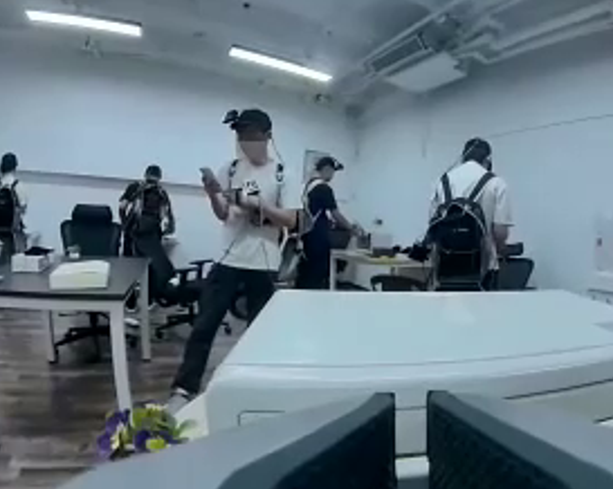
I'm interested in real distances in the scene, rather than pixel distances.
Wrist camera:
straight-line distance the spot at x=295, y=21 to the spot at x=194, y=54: 1.45m
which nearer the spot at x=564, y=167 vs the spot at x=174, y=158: The spot at x=564, y=167
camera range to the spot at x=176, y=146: 4.49m
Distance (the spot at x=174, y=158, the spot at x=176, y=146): 0.15m
